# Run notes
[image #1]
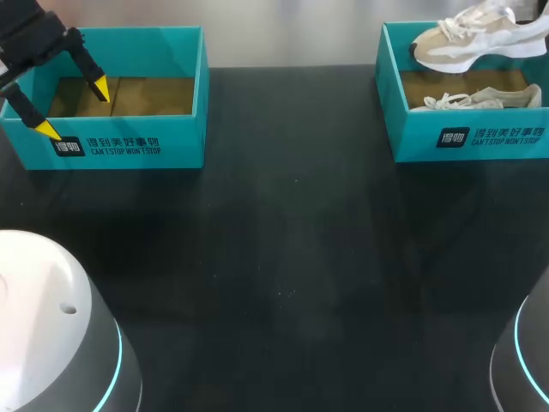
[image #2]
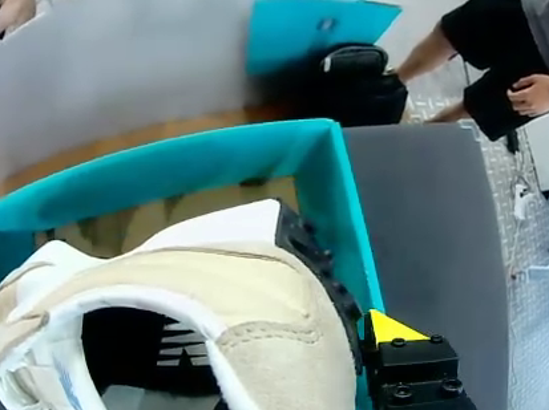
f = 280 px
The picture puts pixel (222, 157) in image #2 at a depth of 21 cm.
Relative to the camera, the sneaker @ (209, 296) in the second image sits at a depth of 7 cm.
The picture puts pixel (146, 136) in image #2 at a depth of 103 cm.
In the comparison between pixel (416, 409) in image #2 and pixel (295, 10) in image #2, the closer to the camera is pixel (416, 409) in image #2.
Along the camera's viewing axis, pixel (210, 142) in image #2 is 18 cm out.
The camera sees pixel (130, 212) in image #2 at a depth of 28 cm.
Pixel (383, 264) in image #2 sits 32 cm from the camera.
